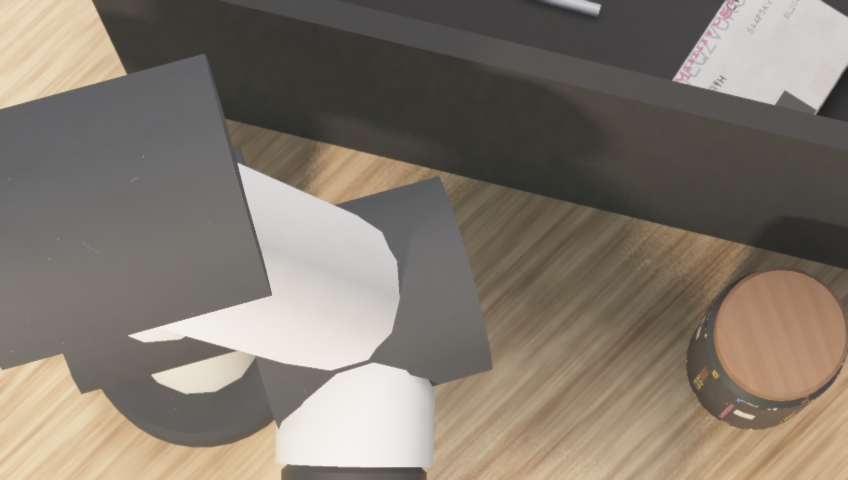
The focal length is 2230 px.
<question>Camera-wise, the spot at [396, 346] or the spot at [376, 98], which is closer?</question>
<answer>The spot at [396, 346] is nearer the lens.</answer>
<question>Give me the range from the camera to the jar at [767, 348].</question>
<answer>It's about 106.4 cm away.</answer>
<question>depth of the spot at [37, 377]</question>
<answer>The spot at [37, 377] sits about 117.5 cm away.</answer>
